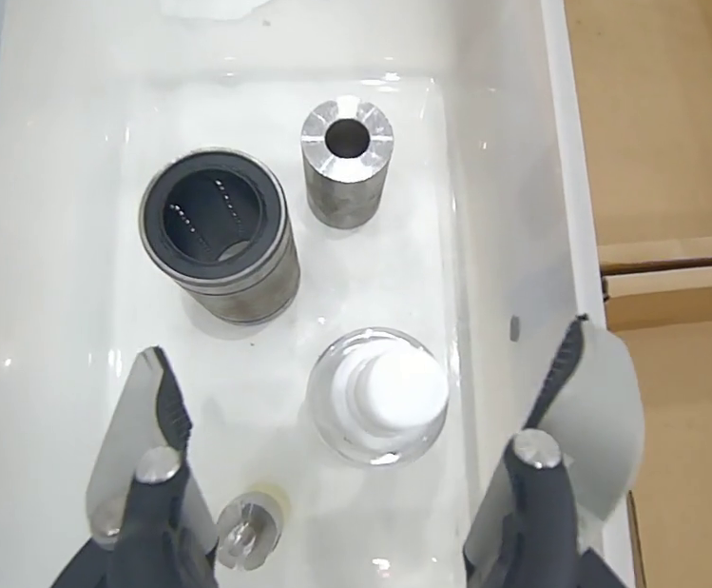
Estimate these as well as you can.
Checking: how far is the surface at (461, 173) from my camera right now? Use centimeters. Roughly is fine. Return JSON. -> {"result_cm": 24}
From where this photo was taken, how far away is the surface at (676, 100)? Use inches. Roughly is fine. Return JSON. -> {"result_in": 10}
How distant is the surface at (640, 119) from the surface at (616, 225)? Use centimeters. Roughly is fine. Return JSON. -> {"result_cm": 7}
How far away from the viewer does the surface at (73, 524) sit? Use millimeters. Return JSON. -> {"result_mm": 180}
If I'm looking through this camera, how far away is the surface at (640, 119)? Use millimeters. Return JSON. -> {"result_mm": 254}
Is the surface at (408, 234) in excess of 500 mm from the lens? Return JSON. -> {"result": false}
